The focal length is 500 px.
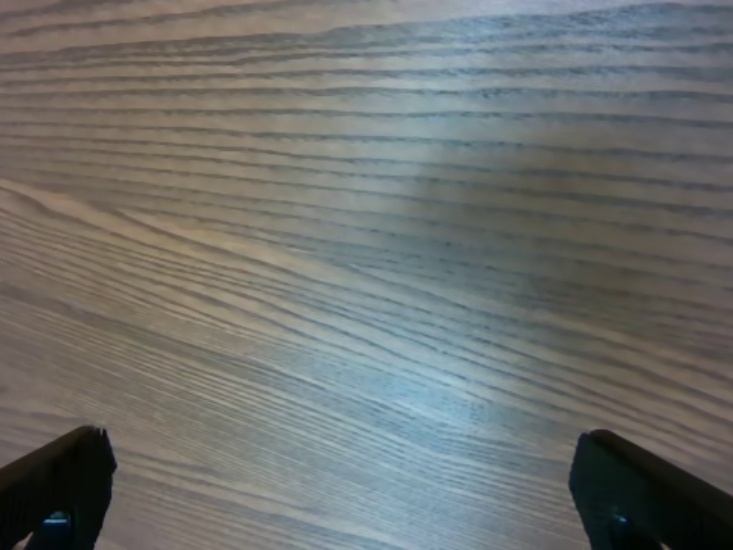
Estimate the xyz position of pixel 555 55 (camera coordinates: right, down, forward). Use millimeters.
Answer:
(69, -81, 184)

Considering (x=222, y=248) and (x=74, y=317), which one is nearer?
(x=222, y=248)

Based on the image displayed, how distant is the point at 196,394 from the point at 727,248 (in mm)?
275

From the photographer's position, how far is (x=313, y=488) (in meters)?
0.296

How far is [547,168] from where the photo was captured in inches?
7.80

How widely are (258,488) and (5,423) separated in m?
0.225

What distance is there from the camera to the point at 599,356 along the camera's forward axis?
0.716ft

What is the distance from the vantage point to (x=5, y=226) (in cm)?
29.8

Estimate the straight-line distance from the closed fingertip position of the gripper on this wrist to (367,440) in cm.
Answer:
18.5

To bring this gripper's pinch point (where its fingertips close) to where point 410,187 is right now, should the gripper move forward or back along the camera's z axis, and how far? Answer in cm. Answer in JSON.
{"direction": "forward", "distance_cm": 12.2}

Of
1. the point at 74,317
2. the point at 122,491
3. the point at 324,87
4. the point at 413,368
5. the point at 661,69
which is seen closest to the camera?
the point at 661,69

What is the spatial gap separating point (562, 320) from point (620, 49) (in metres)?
0.107

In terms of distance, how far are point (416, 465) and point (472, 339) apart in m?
0.083

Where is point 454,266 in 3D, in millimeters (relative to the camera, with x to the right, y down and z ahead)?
(39, -4, 223)

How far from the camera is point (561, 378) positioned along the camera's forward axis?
226 millimetres

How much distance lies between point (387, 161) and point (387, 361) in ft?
0.325

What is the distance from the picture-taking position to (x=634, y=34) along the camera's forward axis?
17.5 centimetres

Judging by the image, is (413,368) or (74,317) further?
(74,317)

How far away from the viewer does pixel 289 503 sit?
1.007 feet

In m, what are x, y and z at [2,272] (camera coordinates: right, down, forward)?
(-0.241, -0.001, 0.314)

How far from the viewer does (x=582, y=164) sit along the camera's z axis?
0.637ft

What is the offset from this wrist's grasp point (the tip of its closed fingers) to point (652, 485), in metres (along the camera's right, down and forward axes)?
(0.046, -0.004, -0.021)

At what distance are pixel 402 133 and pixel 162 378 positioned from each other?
0.210 meters

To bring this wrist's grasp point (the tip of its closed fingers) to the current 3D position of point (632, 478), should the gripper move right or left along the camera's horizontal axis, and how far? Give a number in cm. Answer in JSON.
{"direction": "right", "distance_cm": 4.6}

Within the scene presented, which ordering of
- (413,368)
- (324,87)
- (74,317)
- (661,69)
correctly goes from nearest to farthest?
(661,69) < (324,87) < (413,368) < (74,317)

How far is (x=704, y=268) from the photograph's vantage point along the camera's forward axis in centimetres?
19.4

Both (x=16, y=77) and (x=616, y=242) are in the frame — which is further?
(x=16, y=77)
